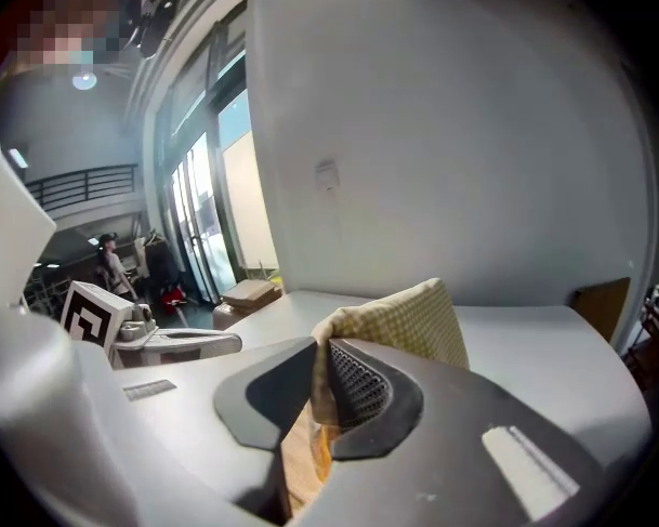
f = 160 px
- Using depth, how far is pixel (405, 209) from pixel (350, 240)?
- 25.2 cm
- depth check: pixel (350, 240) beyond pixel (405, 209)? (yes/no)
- yes
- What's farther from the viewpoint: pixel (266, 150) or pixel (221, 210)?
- pixel (221, 210)
